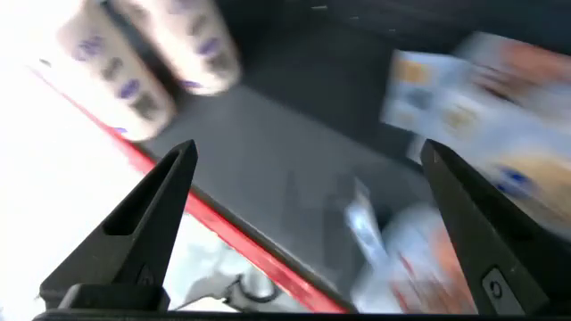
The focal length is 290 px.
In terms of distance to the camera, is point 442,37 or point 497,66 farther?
point 442,37

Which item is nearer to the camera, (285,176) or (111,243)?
(111,243)

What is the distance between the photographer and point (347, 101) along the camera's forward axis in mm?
338

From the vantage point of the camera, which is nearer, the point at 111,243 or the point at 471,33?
the point at 111,243

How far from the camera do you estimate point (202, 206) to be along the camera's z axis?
319 mm

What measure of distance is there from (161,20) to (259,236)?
231 millimetres

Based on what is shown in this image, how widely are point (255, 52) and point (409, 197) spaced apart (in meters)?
0.267

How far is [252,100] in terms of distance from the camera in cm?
36.0

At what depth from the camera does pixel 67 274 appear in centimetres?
6.8

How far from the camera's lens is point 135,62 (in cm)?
31.5

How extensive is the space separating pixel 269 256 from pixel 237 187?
0.079 metres

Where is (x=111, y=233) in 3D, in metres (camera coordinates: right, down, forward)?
(-0.046, 0.019, 0.081)

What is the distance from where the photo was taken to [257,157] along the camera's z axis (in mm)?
323

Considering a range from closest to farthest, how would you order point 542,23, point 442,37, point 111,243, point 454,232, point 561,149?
1. point 111,243
2. point 454,232
3. point 561,149
4. point 542,23
5. point 442,37

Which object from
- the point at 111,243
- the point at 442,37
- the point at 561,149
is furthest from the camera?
the point at 442,37

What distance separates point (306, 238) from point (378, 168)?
4.04 inches

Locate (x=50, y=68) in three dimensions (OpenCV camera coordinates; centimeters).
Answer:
(-20.7, -8.8, 26.7)

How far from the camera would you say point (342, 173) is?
0.983 ft

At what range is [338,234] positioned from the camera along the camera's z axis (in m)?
0.273

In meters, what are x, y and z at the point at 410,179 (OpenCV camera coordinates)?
(0.128, 0.015, 0.286)

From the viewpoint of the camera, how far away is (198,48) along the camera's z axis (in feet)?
1.062

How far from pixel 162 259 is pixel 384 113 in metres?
0.289

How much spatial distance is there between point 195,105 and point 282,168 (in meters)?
0.148
